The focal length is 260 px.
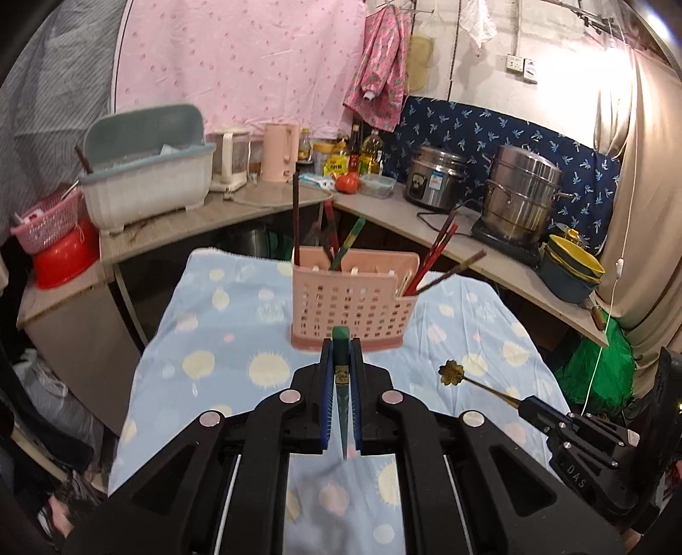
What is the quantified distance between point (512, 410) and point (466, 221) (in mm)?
872

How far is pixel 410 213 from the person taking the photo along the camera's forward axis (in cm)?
96.7

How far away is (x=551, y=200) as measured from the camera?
0.645m

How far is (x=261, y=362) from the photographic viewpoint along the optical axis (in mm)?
363

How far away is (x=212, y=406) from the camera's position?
11.19 inches

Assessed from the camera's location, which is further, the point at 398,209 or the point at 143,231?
the point at 398,209

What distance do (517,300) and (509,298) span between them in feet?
0.098

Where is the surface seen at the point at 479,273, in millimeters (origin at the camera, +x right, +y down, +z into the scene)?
(406, -11, 699)

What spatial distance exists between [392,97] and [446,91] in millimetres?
312

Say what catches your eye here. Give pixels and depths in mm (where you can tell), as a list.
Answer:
- clothed bench (222,342): 379 mm
- green chopstick (342,393)

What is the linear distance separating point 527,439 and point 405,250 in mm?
745

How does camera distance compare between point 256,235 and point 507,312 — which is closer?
point 507,312

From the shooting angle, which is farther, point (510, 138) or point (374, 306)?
point (510, 138)

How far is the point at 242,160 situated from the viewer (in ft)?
2.751

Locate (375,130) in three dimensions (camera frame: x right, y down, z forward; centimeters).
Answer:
(16.6, -70.7, 112.4)

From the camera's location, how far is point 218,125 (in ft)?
2.584

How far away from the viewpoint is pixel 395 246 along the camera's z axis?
959mm

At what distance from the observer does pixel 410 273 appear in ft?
1.332
